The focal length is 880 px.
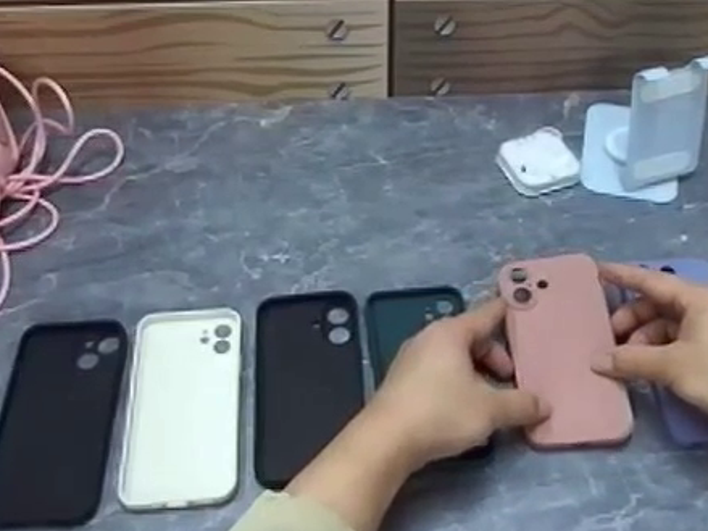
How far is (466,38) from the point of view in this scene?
0.771m

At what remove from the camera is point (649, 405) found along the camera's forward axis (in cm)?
59.5

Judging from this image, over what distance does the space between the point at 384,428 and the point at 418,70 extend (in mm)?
409

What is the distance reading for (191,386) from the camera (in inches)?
23.95

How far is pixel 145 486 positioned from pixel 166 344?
109mm

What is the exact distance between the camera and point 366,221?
714mm

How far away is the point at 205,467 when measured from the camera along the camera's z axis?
56.6 centimetres

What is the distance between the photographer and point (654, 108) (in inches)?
26.96

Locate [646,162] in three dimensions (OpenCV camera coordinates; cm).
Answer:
(24.1, -8.5, 71.1)

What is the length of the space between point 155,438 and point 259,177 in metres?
0.254

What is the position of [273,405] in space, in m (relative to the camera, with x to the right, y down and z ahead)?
(-0.054, 0.095, 0.602)

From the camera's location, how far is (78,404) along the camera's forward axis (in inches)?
23.62

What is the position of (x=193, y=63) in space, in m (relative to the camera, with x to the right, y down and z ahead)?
(-0.141, -0.178, 0.781)

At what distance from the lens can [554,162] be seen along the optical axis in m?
0.735

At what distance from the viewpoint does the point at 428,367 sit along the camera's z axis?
525mm

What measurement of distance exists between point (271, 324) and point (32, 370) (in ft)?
0.544

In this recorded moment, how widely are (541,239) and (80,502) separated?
1.270ft
